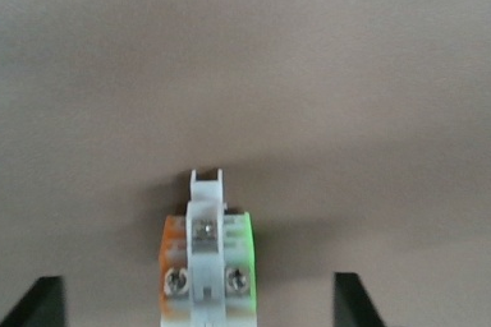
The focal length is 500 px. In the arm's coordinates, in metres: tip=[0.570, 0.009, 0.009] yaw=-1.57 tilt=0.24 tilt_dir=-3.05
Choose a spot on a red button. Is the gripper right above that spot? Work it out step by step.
Red button: pixel (206, 281)
Spot straight below the gripper: (201, 289)
Gap right in the picture ~ 0.002 m
Gap up in the picture ~ 0.013 m
Picture right, in the arm's axes = (cos(yaw), sin(yaw)) = (cos(-1.57), sin(-1.57)) = (0.001, -1.000)
Picture up, in the arm's axes = (-sin(yaw), cos(yaw)) = (1.000, 0.001)
Move = gap right * picture right + gap up * picture up = 0.002 * (0.001, -1.000) + 0.013 * (1.000, 0.001) = (0.013, -0.002) m
New position = tip + move = (0.570, 0.009) + (0.013, -0.002) = (0.583, 0.007) m
Distance to move = sqrt(0.013**2 + (-0.002)**2) = 0.013 m
Lined up (within 0.02 m)? 0.013 < 0.02, so yes
